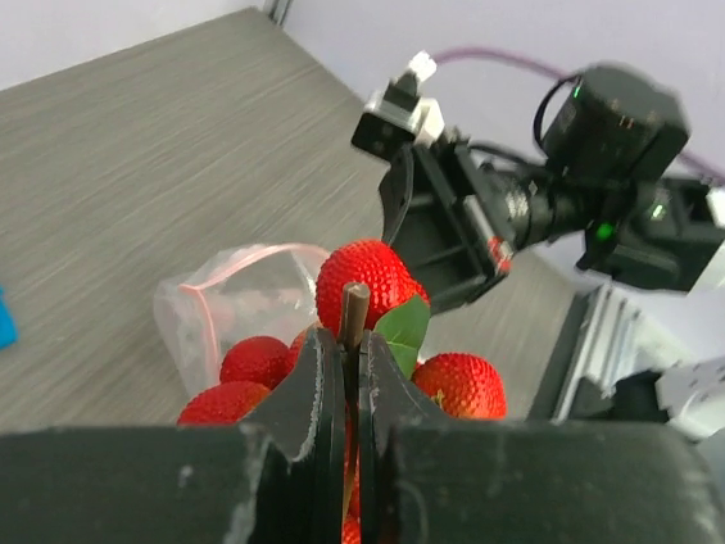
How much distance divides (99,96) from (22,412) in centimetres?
37.8

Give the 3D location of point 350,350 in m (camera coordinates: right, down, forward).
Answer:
(-0.003, 0.021, 0.131)

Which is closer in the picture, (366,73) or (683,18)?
(683,18)

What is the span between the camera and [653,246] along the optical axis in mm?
332

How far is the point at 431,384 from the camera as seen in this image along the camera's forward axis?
0.606ft

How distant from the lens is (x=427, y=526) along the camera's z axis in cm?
3.2

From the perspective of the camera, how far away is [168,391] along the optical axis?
0.457m

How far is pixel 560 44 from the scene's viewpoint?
678 millimetres

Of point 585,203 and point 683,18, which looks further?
point 683,18

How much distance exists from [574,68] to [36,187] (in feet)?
2.198

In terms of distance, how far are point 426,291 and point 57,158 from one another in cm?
45.3

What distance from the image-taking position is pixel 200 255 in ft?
1.785

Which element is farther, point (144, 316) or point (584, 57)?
point (584, 57)

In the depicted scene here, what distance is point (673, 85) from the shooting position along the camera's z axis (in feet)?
2.089

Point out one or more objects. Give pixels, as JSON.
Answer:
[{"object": "strawberries", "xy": [366, 279]}, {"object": "bag", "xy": [225, 306]}]

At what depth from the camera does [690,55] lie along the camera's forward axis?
2.013 ft

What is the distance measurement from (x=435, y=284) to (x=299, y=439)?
0.224m

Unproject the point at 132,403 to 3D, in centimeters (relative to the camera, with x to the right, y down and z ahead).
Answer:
(-20.2, 11.6, 43.8)
